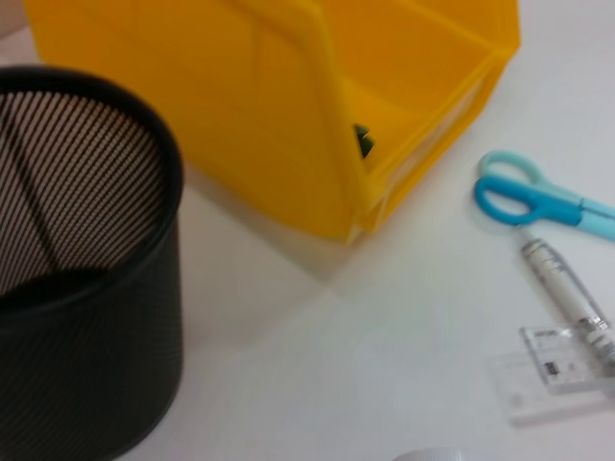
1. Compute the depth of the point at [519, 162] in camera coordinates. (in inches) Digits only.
12.8
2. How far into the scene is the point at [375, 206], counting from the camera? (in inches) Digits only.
9.2
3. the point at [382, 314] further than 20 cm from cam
yes
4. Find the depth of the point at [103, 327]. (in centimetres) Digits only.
14.3
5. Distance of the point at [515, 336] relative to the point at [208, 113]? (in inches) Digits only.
6.6
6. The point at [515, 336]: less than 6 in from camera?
no
